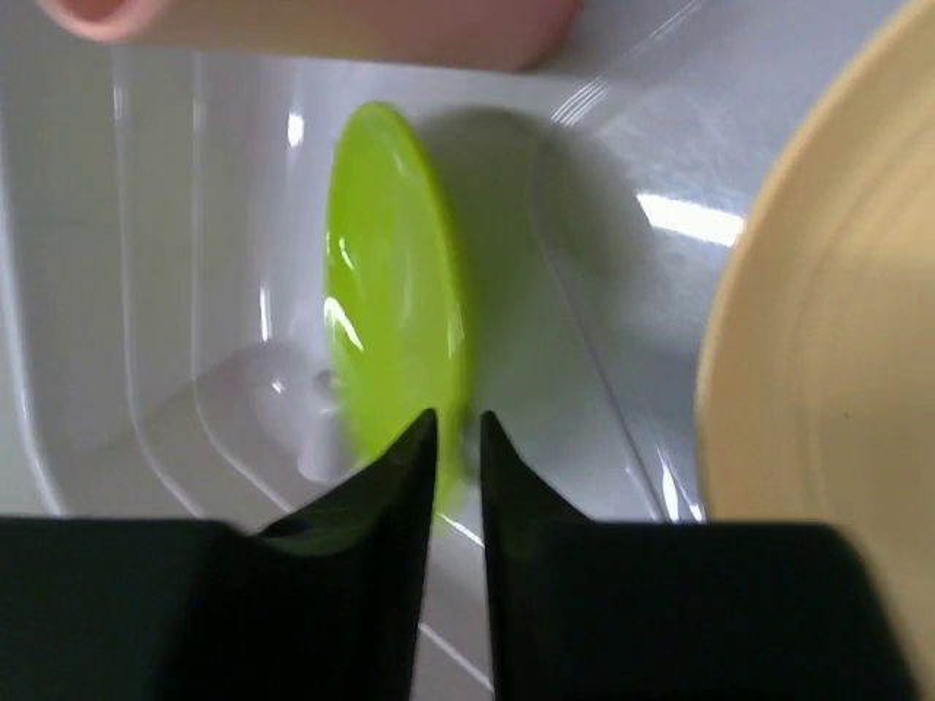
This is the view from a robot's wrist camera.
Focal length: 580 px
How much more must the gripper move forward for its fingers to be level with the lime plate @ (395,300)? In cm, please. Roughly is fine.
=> 6cm
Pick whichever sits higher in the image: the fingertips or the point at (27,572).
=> the fingertips
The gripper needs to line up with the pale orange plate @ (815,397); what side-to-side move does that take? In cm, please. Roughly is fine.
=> right 8cm
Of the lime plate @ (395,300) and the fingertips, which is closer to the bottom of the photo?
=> the fingertips
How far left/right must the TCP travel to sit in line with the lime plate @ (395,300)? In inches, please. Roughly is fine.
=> left 1in
